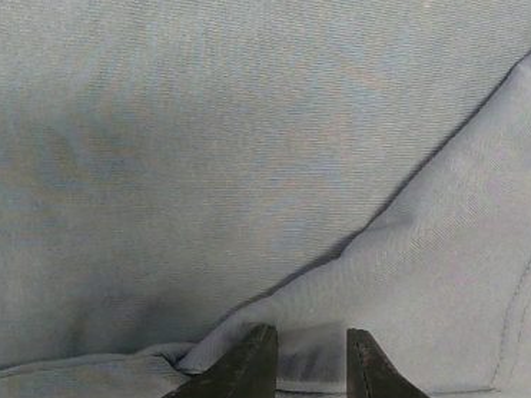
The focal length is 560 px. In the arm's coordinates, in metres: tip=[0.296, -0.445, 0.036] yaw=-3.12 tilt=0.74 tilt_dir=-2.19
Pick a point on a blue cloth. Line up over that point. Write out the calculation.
Blue cloth: pixel (163, 136)
Where the gripper would land: (294, 329)
Error right in the picture ≈ -0.031 m
Error up in the picture ≈ 0.054 m
Picture right, in the arm's axes = (cos(yaw), sin(yaw)) = (cos(-3.12), sin(-3.12)) = (-1.000, -0.022)
Picture up, in the arm's axes = (-sin(yaw), cos(yaw)) = (0.022, -1.000)
Move = error right * picture right + error up * picture up = -0.031 * (-1.000, -0.022) + 0.054 * (0.022, -1.000) = (0.032, -0.053) m
New position = tip + move = (0.296, -0.445) + (0.032, -0.053) = (0.328, -0.498) m
Distance to move = sqrt(0.032^2 + (-0.053)^2) = 0.062 m
Already lined up (within 0.02 m)? 0.062 >= 0.02, so no
